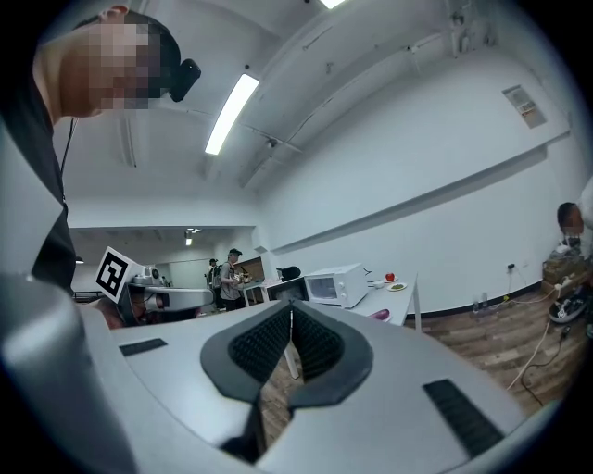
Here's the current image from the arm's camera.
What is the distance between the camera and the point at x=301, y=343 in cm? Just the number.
8
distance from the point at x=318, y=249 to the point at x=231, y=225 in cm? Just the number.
200
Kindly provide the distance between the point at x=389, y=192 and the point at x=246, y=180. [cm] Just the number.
295
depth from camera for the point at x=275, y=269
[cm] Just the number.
337
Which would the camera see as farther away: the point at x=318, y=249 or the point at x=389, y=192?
point at x=318, y=249
